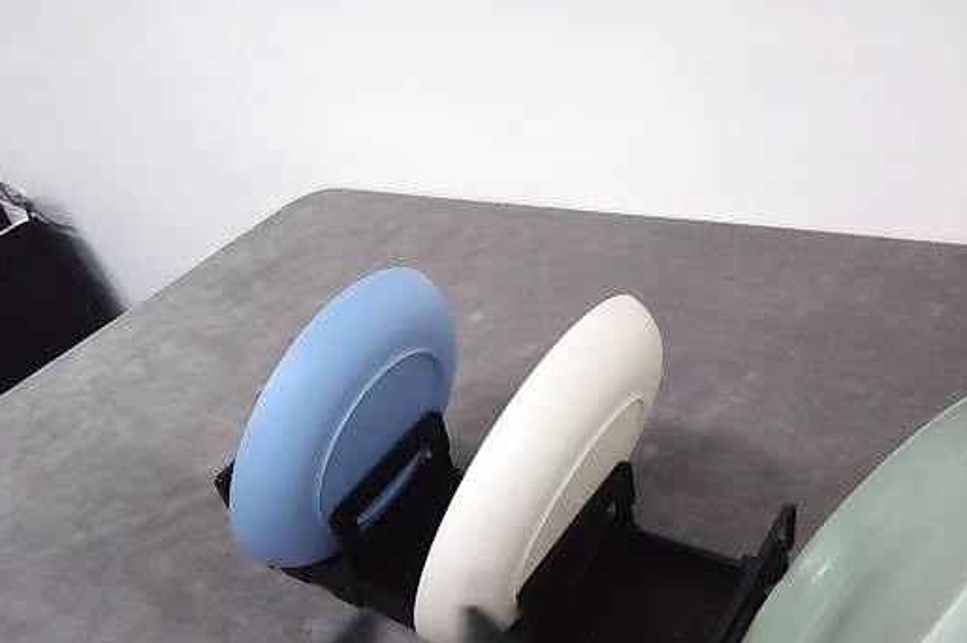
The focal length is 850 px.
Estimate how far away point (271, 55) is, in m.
1.03
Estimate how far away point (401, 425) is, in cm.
52.7
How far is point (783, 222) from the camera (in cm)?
74.1
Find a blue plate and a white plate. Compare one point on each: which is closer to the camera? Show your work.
Blue plate: pixel (367, 369), depth ≈ 45.6 cm
White plate: pixel (576, 418), depth ≈ 36.3 cm
Comparison: 36.3 < 45.6
Closer to the camera: white plate
